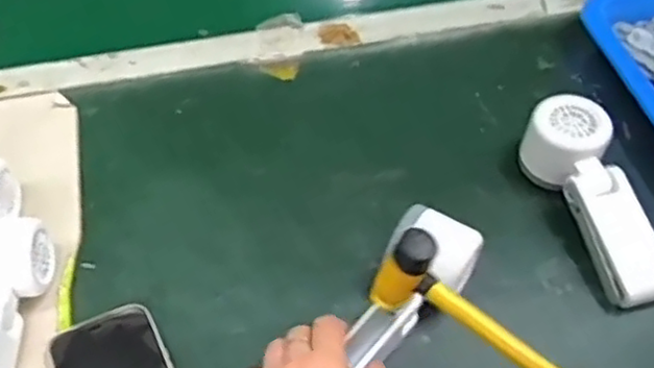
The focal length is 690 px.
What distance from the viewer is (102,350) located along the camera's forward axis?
469mm

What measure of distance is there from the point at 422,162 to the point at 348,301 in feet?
0.50

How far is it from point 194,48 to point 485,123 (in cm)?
28.2

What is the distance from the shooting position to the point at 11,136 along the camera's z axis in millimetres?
593

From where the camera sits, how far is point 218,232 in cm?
54.4

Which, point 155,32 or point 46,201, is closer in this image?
point 46,201

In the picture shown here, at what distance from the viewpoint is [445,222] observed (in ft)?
1.62

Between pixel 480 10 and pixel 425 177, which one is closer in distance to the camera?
pixel 425 177

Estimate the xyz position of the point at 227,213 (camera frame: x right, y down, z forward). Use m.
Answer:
(-0.080, 0.024, 0.555)

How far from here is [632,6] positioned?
0.68 metres

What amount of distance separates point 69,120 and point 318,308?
0.946 feet

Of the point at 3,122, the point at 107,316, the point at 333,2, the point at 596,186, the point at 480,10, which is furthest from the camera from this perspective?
the point at 333,2

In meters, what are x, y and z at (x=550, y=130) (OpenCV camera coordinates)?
(0.169, -0.039, 0.549)

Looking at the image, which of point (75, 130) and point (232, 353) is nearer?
point (232, 353)

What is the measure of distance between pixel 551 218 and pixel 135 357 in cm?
33.3

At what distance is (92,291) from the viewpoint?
50.8 cm

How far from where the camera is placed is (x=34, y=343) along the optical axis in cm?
47.7

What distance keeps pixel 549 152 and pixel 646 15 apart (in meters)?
0.22

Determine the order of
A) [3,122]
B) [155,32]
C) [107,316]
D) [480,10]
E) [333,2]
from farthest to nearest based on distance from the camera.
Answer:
[333,2]
[155,32]
[480,10]
[3,122]
[107,316]

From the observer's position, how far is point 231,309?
0.51m

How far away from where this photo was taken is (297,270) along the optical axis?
1.715 ft

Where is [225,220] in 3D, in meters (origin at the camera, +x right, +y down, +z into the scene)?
(-0.082, 0.030, 0.550)

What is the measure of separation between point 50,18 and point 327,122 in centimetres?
51.7
